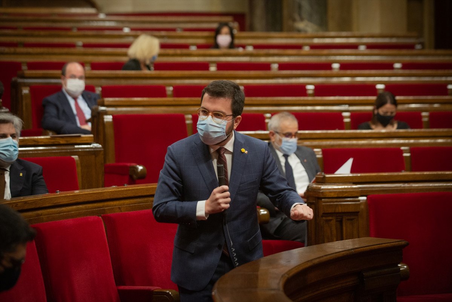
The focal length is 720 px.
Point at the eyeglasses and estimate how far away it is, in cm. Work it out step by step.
Location: (214, 115)
Endpoints: (198, 113), (233, 115)
Span in the image = sqrt((233 - 198)**2 + (115 - 113)**2) = 35 px
Physical span ~ 12.9 cm
Depth = focal length * physical span / span in the image = 720 * 12.9 / 35 = 265.4 cm
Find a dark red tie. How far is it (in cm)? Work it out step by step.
Location: (222, 162)
Endpoints: (220, 147), (227, 185)
Span in the image = sqrt((227 - 220)**2 + (185 - 147)**2) = 39 px
Physical span ~ 14.8 cm
Depth = focal length * physical span / span in the image = 720 * 14.8 / 39 = 273.2 cm
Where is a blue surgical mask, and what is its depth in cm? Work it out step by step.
Location: (212, 130)
Endpoints: (196, 127), (231, 133)
Span in the image = sqrt((231 - 196)**2 + (133 - 127)**2) = 36 px
Physical span ~ 12.9 cm
Depth = focal length * physical span / span in the image = 720 * 12.9 / 36 = 258.0 cm
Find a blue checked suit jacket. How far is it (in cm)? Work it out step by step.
Location: (198, 185)
Endpoints: (172, 281), (254, 139)
Span in the image = sqrt((254 - 172)**2 + (281 - 139)**2) = 164 px
Physical span ~ 60.4 cm
Depth = focal length * physical span / span in the image = 720 * 60.4 / 164 = 265.2 cm
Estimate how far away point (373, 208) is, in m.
3.392
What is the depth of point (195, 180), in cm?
267.9
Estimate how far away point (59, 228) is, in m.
2.745
